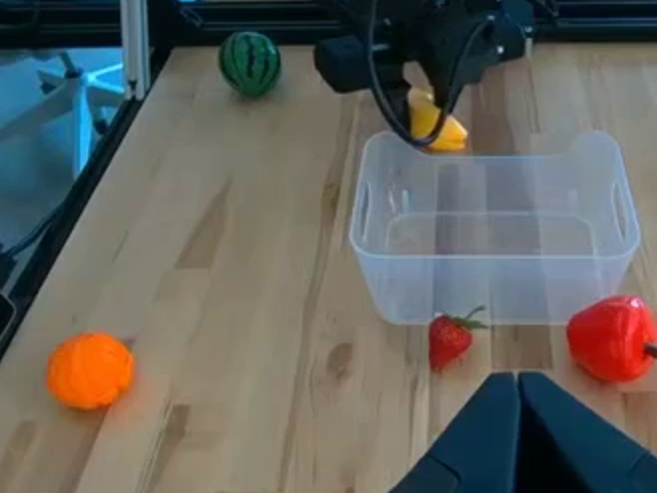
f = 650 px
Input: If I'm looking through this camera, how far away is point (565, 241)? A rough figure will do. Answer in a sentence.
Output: The camera is 520 mm from point (565, 241).
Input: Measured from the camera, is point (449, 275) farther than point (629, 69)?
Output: no
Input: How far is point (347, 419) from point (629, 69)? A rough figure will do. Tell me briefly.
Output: Looks like 505 mm.
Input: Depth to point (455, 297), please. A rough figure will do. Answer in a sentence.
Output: Its depth is about 467 mm.
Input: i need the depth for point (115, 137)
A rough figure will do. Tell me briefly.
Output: About 695 mm.
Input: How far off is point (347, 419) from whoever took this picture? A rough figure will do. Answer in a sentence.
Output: Its depth is about 440 mm.
